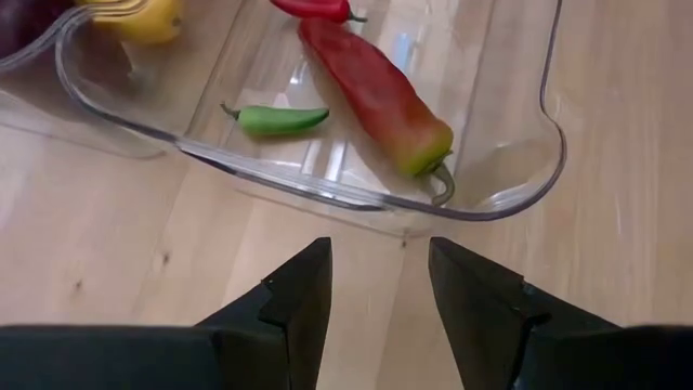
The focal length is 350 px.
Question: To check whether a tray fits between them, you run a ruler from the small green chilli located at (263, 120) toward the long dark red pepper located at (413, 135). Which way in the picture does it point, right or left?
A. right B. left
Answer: A

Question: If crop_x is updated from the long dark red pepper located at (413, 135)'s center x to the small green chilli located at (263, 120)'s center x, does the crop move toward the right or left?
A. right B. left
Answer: B

